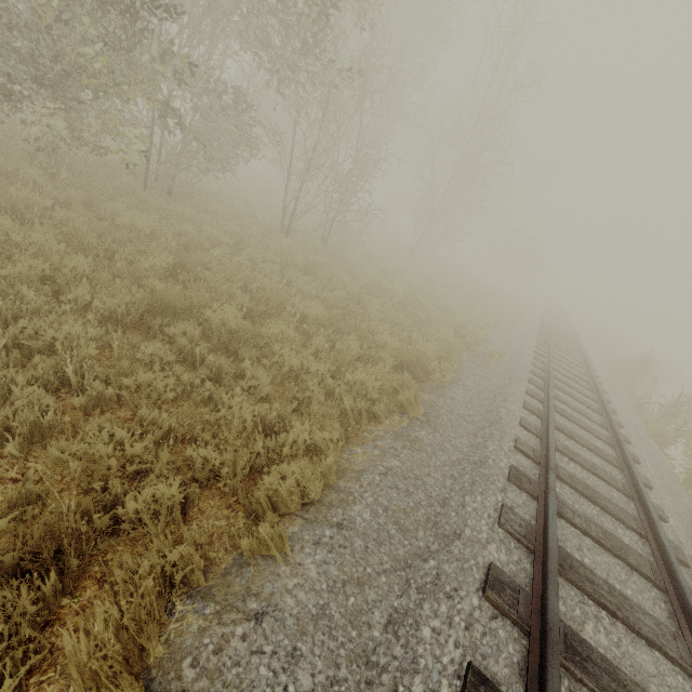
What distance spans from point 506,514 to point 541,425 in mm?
3482

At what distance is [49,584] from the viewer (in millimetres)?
2209

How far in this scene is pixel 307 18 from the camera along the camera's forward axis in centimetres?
835

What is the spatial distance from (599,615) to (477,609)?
1500mm

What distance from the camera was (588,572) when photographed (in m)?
3.68

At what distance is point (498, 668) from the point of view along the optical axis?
2504 mm

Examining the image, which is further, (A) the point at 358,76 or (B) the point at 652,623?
(A) the point at 358,76

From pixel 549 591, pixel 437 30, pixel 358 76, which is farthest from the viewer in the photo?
pixel 437 30

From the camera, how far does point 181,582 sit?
2580 mm

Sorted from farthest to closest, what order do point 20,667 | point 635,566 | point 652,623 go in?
point 635,566 → point 652,623 → point 20,667

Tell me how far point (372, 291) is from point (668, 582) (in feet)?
32.0

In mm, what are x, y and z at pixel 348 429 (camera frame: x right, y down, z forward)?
(39, 1216, 5020)

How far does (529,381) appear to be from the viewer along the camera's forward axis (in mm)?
8812

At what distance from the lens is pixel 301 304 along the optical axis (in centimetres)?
772

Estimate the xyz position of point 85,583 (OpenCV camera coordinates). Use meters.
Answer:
(-1.88, 1.72, 2.50)

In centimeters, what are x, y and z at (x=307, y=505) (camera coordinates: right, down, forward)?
(-37, 155, 336)

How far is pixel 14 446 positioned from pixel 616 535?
6793 millimetres

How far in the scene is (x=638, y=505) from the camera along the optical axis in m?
5.41

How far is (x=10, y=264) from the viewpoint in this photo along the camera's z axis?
4.37 meters

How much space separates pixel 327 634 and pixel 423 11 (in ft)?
98.3

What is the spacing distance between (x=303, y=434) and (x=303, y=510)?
2.95ft

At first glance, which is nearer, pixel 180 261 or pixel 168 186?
pixel 180 261

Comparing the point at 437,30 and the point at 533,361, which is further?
the point at 437,30
